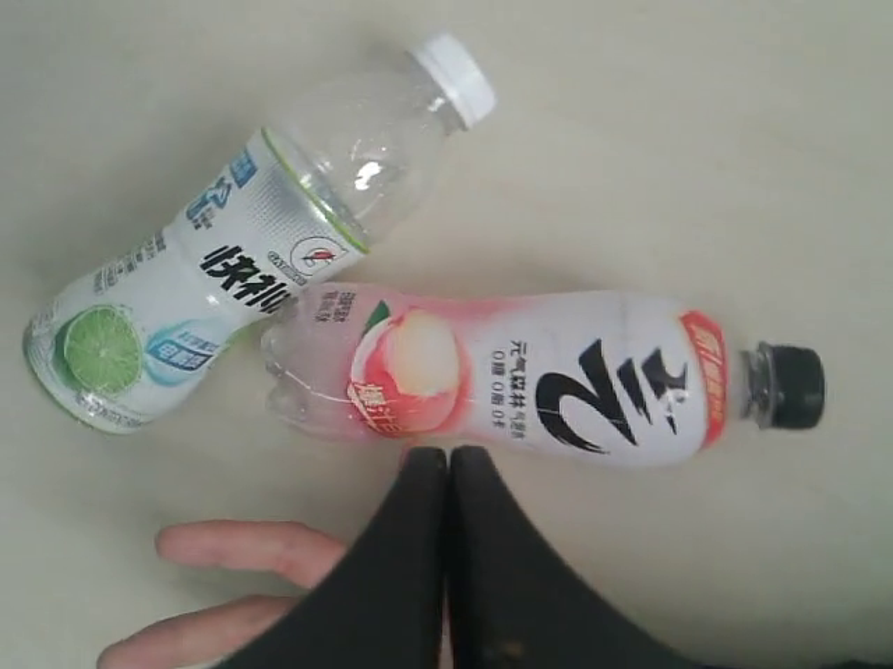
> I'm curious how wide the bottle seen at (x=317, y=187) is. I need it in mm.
That'd be about 58 millimetres.
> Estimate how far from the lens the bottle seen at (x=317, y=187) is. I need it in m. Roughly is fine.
It's 0.28 metres away.
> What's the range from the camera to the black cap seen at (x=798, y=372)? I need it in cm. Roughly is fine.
Its depth is about 24 centimetres.
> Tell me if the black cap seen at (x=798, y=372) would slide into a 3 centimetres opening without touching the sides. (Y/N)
Y
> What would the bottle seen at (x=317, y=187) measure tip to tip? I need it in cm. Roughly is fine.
around 23 centimetres
